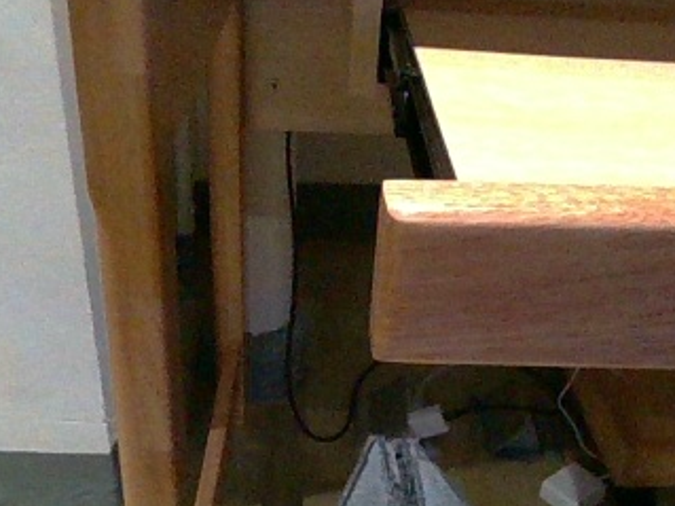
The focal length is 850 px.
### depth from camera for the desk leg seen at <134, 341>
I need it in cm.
Roughly 49.9 centimeters.

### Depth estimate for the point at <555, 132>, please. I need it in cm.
Somewhere near 32.6 centimeters.

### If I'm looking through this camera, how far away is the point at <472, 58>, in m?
0.400 meters.

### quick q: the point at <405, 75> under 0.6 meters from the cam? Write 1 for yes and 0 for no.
1

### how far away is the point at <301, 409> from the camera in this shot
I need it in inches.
The camera is 46.6 inches from the point at <301, 409>.

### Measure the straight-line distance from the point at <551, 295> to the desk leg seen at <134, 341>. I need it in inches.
It's about 12.8 inches.

